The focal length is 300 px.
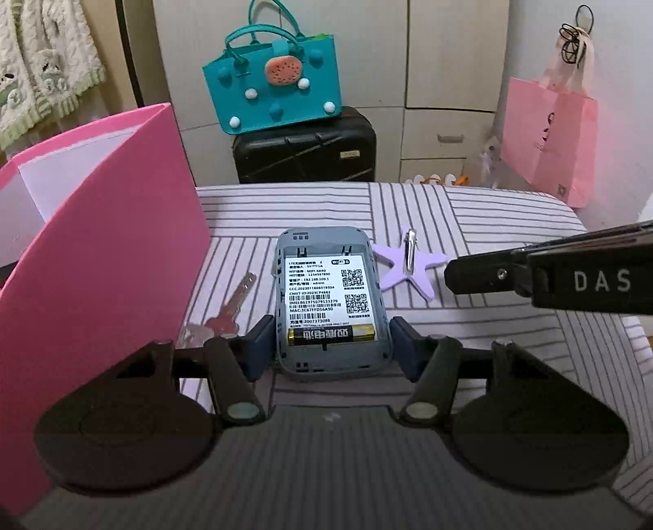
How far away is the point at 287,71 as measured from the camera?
22.24 inches

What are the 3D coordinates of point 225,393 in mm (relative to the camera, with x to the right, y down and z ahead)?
(-26, 35, 66)

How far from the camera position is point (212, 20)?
0.592 m

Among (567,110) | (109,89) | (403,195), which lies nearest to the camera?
(403,195)

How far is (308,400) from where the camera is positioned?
137mm

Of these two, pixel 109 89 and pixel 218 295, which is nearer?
pixel 218 295

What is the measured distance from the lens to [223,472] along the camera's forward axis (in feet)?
0.135

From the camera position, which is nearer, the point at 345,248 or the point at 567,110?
the point at 345,248

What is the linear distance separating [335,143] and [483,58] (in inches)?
23.22

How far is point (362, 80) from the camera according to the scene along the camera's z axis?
781 mm

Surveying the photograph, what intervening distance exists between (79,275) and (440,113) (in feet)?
3.314

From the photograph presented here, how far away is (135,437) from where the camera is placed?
1.71 inches

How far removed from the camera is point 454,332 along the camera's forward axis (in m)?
0.163

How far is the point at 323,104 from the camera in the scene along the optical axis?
663 millimetres

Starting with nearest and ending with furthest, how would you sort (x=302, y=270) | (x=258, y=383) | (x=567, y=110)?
1. (x=258, y=383)
2. (x=302, y=270)
3. (x=567, y=110)

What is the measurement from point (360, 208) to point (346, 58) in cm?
69.7

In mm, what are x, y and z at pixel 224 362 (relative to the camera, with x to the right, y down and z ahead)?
(-31, 33, 83)

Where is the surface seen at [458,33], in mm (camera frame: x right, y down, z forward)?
(379, -648, 671)

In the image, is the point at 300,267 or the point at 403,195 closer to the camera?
the point at 300,267

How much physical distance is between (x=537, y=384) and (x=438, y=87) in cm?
96.1

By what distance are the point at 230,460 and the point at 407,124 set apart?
992 mm

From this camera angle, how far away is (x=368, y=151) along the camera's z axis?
0.715 m

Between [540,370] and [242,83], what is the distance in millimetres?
715
